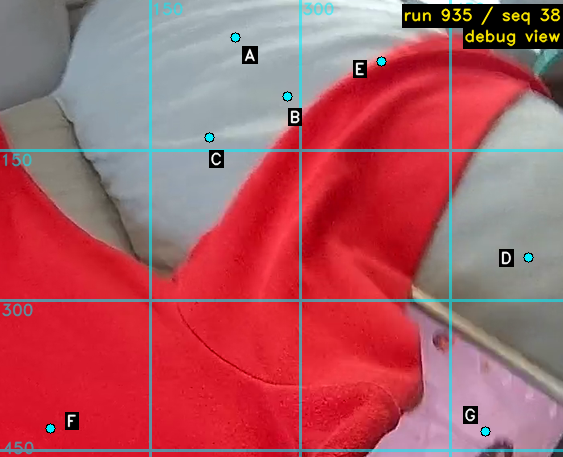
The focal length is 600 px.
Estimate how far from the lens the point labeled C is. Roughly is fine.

About 374 millimetres

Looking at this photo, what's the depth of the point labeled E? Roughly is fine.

About 369 millimetres

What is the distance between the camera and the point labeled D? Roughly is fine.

About 262 millimetres

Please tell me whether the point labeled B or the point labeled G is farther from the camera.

The point labeled B

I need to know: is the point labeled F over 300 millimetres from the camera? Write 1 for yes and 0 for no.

0

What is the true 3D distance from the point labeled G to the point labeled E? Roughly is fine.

About 241 millimetres

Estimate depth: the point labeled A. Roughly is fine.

About 451 millimetres

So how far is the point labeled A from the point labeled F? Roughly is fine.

About 329 millimetres

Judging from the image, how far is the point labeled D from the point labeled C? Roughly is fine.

About 208 millimetres

